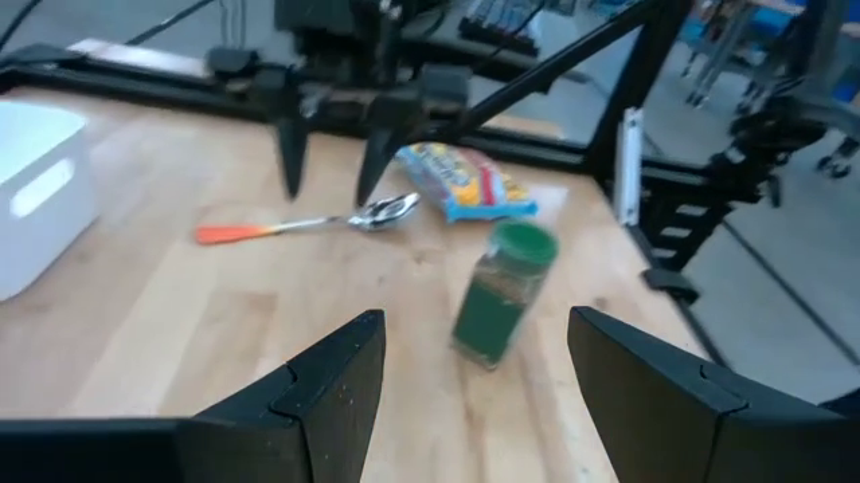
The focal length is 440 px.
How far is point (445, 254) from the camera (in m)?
0.419
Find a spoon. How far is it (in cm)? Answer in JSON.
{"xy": [378, 216], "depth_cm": 41.9}
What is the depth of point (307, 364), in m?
0.074
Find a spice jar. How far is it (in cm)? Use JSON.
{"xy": [515, 263], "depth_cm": 26.7}
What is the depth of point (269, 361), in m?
0.293
